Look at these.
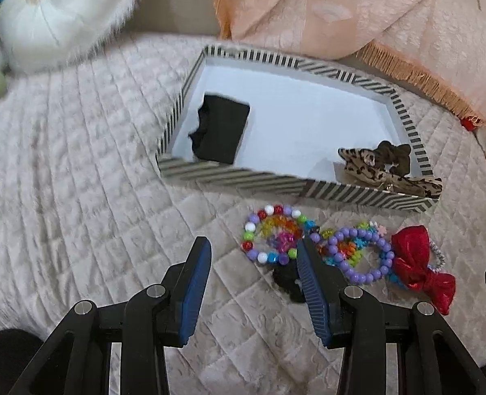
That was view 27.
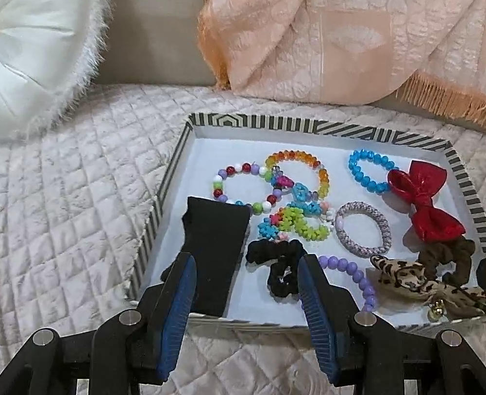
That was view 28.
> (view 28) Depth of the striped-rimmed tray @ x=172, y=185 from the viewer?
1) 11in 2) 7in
1
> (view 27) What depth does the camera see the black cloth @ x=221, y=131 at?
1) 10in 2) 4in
1
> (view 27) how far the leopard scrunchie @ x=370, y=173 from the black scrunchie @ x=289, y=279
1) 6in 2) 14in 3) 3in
1
